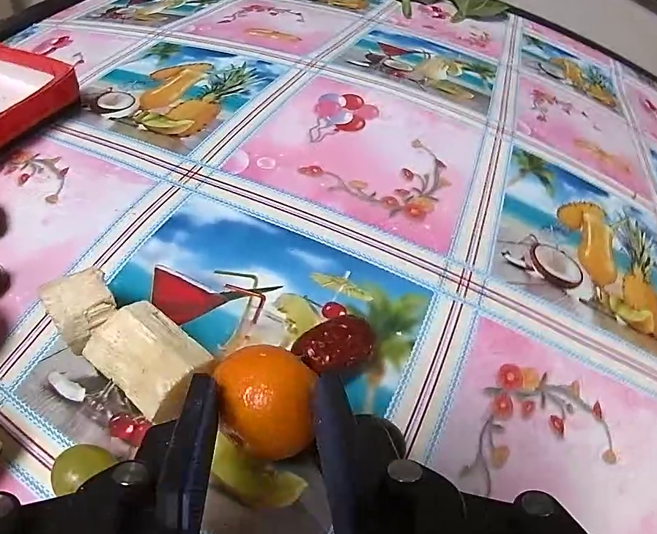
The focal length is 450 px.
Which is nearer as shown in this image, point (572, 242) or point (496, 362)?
point (496, 362)

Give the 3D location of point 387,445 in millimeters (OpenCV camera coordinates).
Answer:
(14, 39, 94)

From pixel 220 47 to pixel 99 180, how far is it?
17.9 centimetres

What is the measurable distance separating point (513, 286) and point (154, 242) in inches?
6.60

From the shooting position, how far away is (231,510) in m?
0.126

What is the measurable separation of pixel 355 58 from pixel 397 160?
0.441ft

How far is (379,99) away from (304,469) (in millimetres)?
241

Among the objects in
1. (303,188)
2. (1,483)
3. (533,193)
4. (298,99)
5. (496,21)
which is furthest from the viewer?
(496,21)

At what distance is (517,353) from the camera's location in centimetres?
18.0

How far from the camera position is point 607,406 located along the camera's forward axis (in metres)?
0.168

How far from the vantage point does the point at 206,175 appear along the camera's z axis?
0.224 metres

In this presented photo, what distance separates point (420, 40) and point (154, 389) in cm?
39.4

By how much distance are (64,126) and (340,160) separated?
17.6 centimetres

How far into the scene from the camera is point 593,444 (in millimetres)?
155

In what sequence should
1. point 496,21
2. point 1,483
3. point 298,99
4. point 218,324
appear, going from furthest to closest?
1. point 496,21
2. point 298,99
3. point 218,324
4. point 1,483

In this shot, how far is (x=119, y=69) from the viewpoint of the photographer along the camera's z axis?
0.971ft

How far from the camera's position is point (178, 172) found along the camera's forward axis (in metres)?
0.223

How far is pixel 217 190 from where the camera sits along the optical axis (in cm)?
21.8

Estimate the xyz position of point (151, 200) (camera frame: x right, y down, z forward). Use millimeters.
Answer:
(-86, -33, 207)

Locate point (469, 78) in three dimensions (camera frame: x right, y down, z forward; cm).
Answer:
(12.3, -15.8, 34.7)

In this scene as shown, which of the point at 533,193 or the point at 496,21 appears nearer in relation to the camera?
the point at 533,193

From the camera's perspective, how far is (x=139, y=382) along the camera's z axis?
0.407 ft
